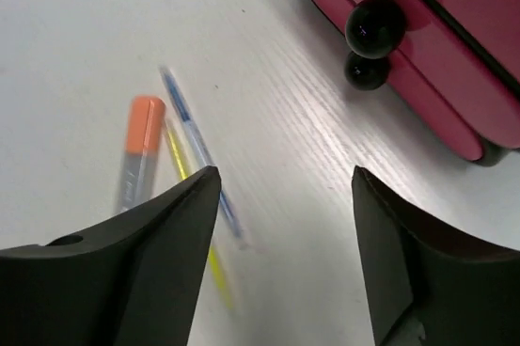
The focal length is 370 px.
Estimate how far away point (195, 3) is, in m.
0.305
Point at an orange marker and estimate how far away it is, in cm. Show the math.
Pixel: (147, 111)
Edge pixels: (125, 152), (156, 157)
Size in pixels = √((156 - 125)² + (157 - 152)²) = 31 px
Real size ≈ 2.2 cm
Depth = focal length · real size / size in pixels = 370 · 2.2 / 31 = 26.3 cm
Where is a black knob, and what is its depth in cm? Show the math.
Pixel: (374, 28)
Edge pixels: (349, 15), (401, 40)
Size in pixels = √((401 - 349)² + (40 - 15)²) = 58 px
Real size ≈ 2.8 cm
Depth = focal length · real size / size in pixels = 370 · 2.8 / 58 = 17.9 cm
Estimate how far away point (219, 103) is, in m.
0.286
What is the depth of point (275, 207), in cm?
26.7
